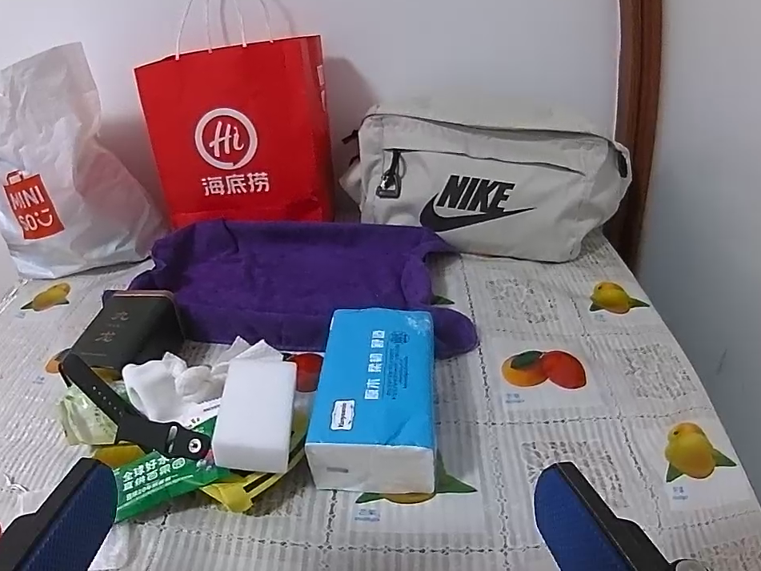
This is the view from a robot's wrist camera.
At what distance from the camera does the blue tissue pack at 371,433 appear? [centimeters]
32.4
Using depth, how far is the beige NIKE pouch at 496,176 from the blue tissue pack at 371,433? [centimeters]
38.8
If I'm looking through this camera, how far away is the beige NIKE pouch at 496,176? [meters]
0.560
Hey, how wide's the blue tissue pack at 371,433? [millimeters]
85
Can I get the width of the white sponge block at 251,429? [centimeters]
5.2
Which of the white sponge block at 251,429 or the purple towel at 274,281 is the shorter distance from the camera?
white sponge block
